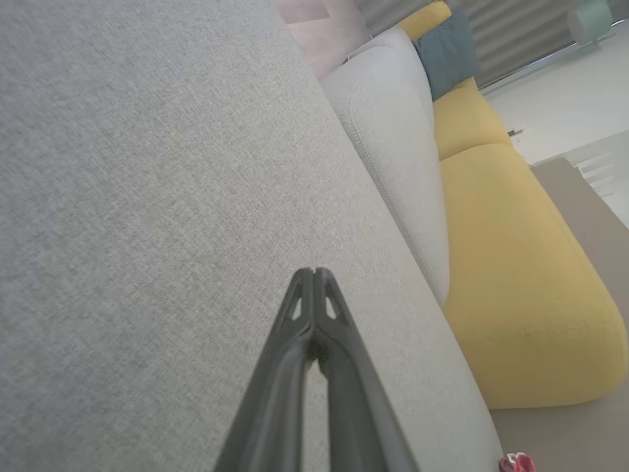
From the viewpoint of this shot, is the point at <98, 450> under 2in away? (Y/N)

N

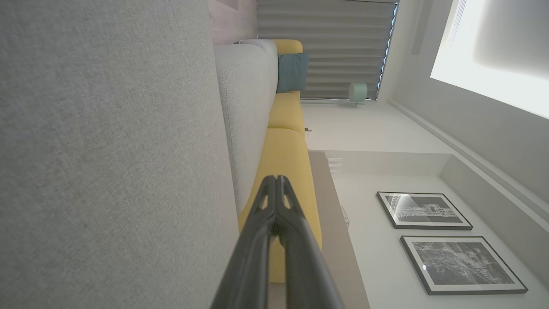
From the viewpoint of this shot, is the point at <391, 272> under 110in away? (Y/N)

Y

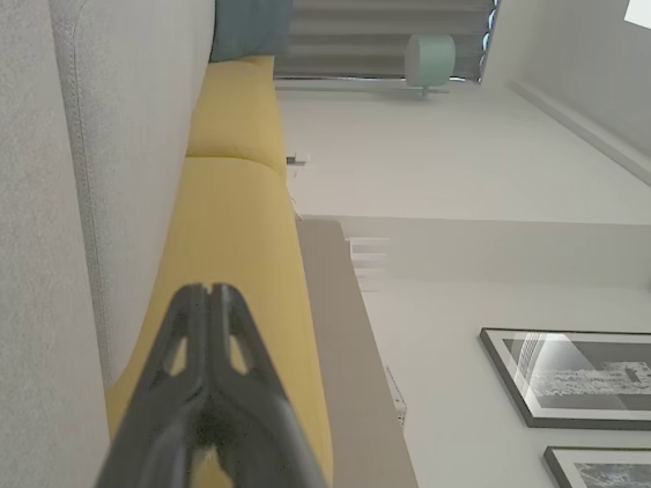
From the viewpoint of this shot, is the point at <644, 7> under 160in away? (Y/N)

Y

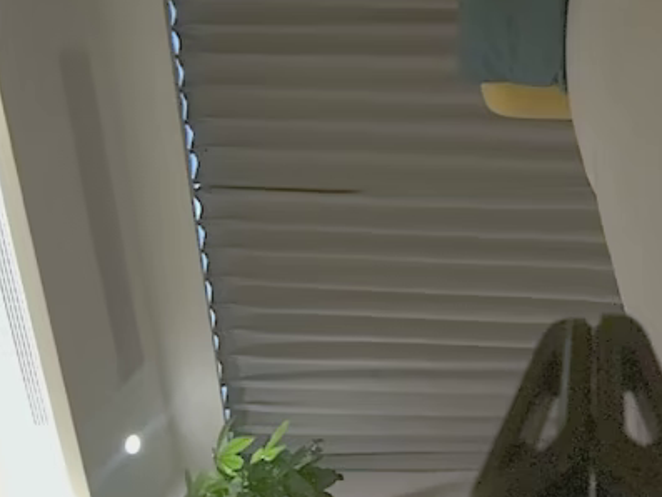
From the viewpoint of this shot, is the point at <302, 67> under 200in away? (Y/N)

Y

